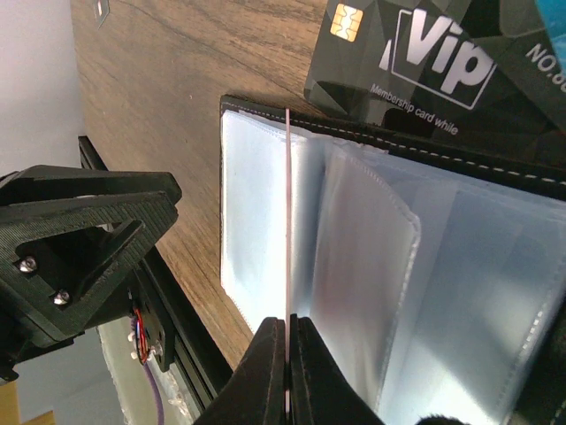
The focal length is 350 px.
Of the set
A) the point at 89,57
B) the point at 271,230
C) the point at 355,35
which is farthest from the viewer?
the point at 89,57

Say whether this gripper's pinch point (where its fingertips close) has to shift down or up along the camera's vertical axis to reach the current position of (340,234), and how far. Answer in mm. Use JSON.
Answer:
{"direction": "up", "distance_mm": 28}

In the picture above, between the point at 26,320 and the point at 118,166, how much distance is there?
0.248 metres

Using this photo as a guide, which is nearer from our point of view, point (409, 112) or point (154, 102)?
point (409, 112)

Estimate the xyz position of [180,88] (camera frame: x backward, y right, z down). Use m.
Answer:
(-0.207, -0.061, -0.075)

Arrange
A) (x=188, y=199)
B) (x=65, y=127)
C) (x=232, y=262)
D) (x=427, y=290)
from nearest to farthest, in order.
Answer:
1. (x=427, y=290)
2. (x=232, y=262)
3. (x=188, y=199)
4. (x=65, y=127)

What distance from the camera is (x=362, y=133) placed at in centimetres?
10.4

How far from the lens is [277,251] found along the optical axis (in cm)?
12.8

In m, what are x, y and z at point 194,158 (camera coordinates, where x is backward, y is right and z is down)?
(-0.210, -0.053, -0.033)

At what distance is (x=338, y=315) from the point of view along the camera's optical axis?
0.351ft

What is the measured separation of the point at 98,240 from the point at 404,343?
15.4 cm

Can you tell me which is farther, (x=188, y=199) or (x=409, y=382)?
(x=188, y=199)

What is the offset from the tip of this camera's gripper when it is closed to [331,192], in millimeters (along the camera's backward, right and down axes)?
(-11, 14, -41)

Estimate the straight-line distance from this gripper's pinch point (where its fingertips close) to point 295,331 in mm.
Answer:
14

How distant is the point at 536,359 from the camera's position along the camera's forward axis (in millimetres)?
69

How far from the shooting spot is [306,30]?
0.118m

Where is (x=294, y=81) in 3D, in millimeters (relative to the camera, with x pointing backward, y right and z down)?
(-128, 5, -48)

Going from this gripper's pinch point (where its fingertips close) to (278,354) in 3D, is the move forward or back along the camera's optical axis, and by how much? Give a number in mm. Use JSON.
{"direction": "back", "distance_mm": 22}

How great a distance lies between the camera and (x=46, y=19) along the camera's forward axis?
0.452 m

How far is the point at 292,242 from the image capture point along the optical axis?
0.118 m

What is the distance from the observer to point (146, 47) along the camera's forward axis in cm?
24.0

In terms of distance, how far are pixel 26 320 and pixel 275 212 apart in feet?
0.398

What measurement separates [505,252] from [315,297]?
6.8cm

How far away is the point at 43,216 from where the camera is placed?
137 mm

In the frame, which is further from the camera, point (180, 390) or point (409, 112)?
point (180, 390)

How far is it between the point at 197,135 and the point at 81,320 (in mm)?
113

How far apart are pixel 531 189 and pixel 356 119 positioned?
5.5cm
